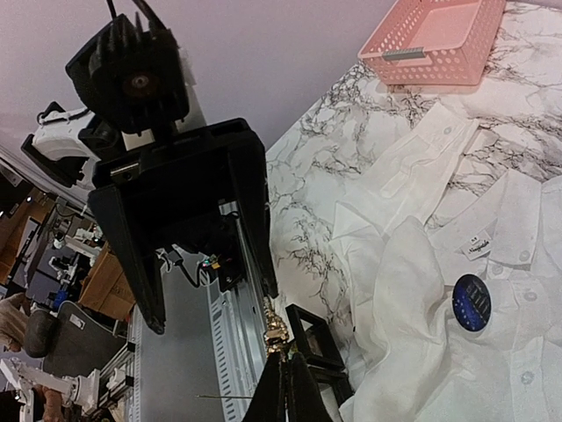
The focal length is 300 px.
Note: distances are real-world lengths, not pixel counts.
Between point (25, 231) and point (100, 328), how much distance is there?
135.59 inches

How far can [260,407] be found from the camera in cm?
6.3

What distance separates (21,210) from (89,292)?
4.324m

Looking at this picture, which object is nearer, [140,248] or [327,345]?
[140,248]

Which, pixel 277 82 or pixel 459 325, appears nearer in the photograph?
pixel 459 325

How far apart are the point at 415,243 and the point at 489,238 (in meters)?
0.098

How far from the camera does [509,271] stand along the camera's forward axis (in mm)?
224

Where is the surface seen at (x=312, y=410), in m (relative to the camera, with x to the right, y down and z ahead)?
(0.007, 0.049, 0.062)

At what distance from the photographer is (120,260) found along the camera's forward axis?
0.131 meters

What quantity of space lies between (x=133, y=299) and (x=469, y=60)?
1063 mm

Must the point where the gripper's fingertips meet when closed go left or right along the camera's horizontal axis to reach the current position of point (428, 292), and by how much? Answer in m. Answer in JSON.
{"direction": "right", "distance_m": 0.108}

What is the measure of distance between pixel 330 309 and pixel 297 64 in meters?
0.535

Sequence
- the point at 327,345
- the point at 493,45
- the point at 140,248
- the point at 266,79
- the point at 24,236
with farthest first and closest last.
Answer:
the point at 24,236 > the point at 266,79 > the point at 493,45 > the point at 327,345 > the point at 140,248

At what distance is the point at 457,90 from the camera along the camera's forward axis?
1.239ft

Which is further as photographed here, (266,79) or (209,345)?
(266,79)

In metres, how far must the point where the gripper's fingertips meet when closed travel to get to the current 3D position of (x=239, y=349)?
0.409

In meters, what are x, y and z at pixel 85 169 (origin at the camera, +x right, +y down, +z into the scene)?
(-0.322, -0.066, 0.415)

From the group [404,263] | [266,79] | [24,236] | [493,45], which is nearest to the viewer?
[404,263]

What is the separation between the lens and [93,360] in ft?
4.084

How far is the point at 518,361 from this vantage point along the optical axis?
0.174 meters

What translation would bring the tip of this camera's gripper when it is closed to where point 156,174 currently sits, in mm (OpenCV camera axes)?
(-70, -72, 60)

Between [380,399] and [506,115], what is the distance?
0.360 m

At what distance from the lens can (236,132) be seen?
175 mm

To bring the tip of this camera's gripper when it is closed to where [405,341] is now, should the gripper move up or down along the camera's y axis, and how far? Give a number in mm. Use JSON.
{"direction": "down", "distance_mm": 50}

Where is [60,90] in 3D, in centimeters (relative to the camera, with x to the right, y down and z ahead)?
(-49.0, -26.1, 49.9)

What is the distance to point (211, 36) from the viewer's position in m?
0.553

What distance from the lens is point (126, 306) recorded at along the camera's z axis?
88.0cm
